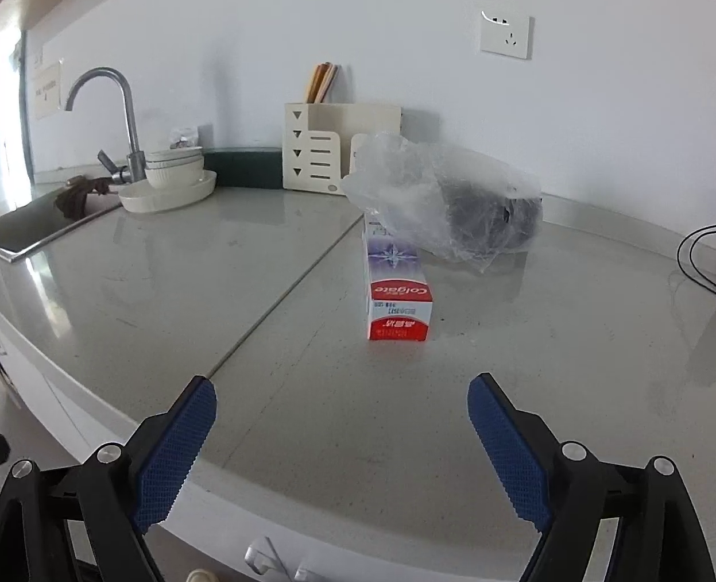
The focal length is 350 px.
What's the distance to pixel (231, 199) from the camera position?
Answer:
0.537 m
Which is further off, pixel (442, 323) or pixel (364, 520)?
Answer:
pixel (442, 323)
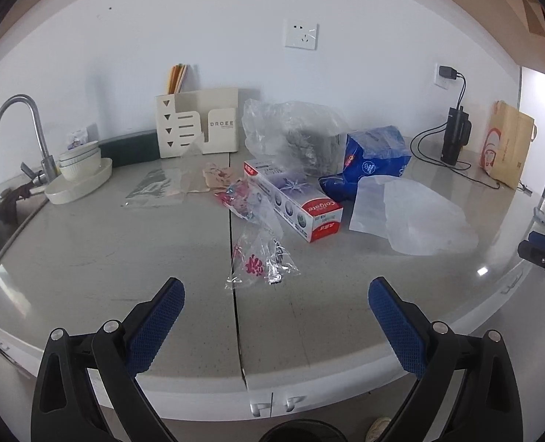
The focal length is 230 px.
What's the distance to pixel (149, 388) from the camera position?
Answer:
0.118 m
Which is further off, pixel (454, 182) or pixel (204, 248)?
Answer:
pixel (454, 182)
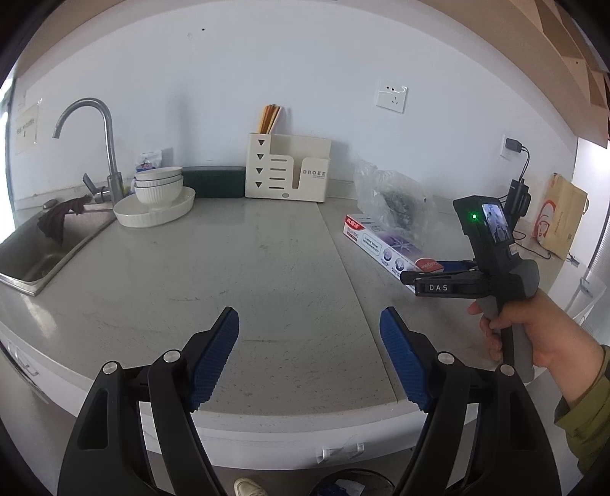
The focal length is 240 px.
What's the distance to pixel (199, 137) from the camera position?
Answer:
0.487 m
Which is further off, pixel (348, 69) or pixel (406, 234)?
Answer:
pixel (348, 69)
